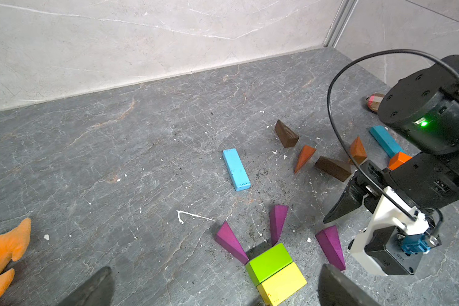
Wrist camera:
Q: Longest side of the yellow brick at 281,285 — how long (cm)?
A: 6.4 cm.
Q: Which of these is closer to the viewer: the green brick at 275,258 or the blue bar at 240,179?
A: The green brick.
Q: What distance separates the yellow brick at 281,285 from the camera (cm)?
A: 28.0 cm.
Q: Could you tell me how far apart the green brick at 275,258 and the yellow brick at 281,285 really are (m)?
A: 0.032 m.
